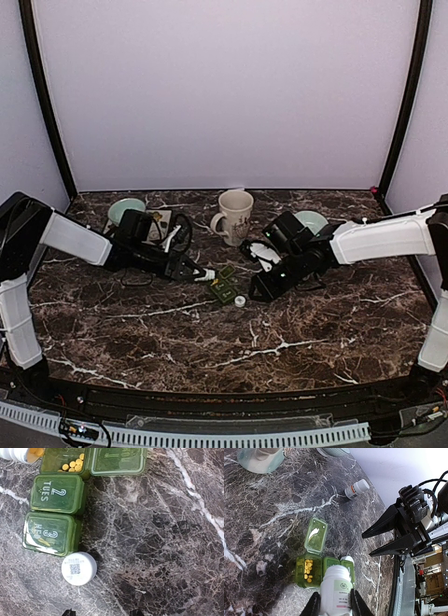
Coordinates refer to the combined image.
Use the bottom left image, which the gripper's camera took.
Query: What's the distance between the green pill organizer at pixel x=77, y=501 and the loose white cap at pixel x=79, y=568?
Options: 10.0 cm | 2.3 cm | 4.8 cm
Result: 4.8 cm
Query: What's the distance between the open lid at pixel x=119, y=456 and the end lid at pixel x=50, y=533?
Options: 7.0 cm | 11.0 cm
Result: 7.0 cm
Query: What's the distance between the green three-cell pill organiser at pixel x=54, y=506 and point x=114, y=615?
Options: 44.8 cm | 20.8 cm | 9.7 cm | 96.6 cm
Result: 9.7 cm
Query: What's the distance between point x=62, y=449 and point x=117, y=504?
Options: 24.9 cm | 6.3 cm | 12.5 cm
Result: 6.3 cm
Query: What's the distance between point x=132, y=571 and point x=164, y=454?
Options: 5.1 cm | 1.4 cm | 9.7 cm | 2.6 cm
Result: 9.7 cm
